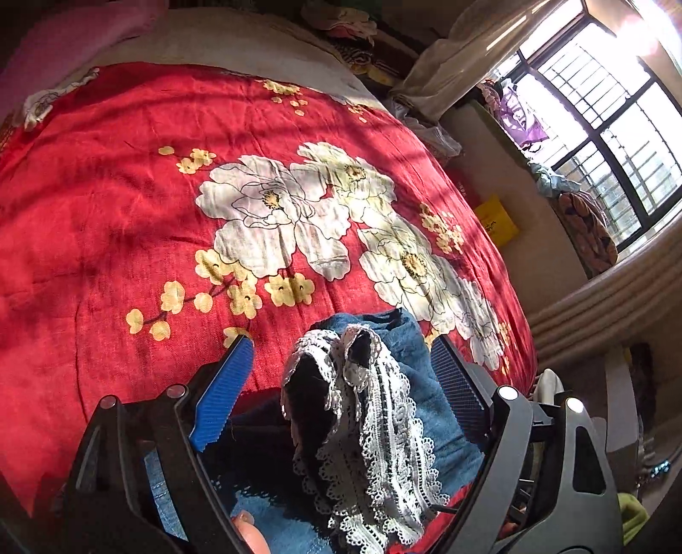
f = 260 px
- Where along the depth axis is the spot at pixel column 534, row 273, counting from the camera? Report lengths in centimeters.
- 130.1 cm
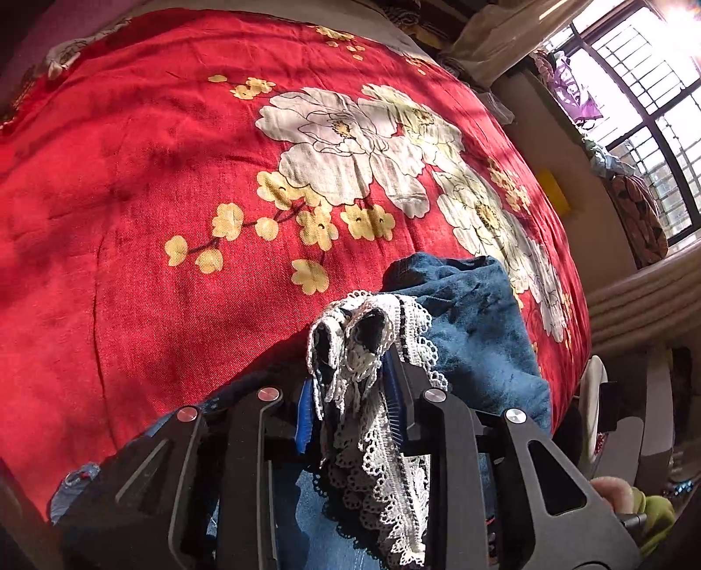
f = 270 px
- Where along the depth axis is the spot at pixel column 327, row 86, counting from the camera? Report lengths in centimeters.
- 23.8 cm
